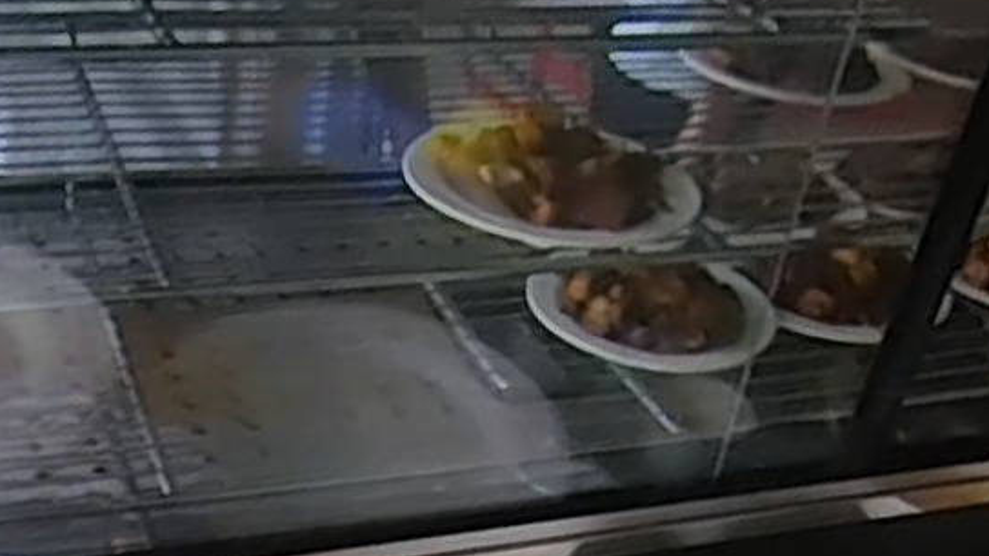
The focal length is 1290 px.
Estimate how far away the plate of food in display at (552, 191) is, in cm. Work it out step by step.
Endpoints: (413, 141), (690, 225)
Physical span: about 14.4 cm
Apparent span = sqrt((690 - 413)^2 + (225 - 141)^2) = 289 px
Distance from the camera = focal length * physical span / apparent span = 1290 * 14.4 / 289 = 64.3 cm
